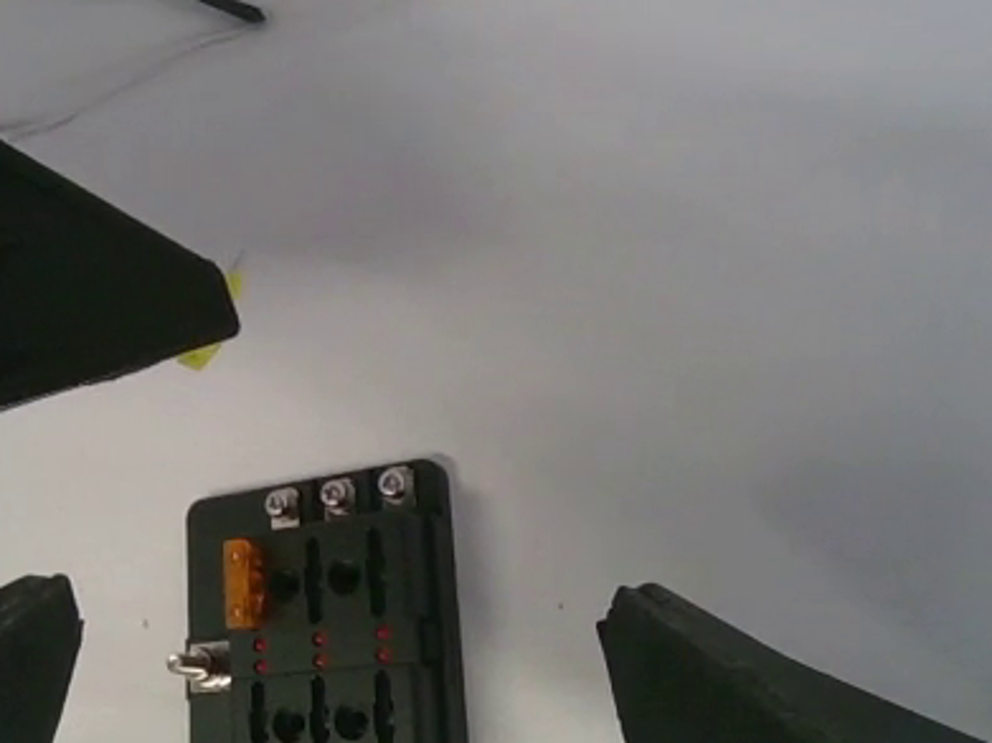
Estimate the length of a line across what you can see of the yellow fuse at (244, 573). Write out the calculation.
Physical span ≈ 1.9 cm
Edge pixels: (244, 541), (244, 627)
Span in the image = 627 - 541 = 86 px
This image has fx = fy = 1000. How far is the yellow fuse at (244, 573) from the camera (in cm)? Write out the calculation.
Distance = focal length · physical span / span in the image = 1000 · 1.9 / 86 = 22.1 cm
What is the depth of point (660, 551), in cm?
20.5
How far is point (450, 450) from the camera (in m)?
0.232
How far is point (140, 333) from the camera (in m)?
0.158
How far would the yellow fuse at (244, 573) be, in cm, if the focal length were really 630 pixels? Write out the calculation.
Distance = focal length · physical span / span in the image = 630 · 1.9 / 86 = 13.9 cm
